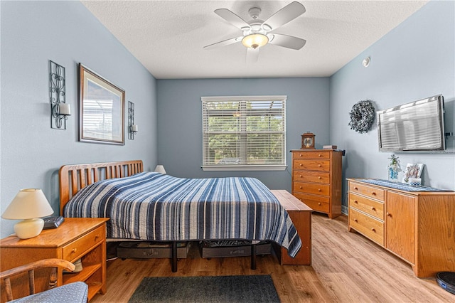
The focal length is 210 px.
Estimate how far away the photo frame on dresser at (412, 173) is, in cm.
243.8
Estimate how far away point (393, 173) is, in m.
2.658
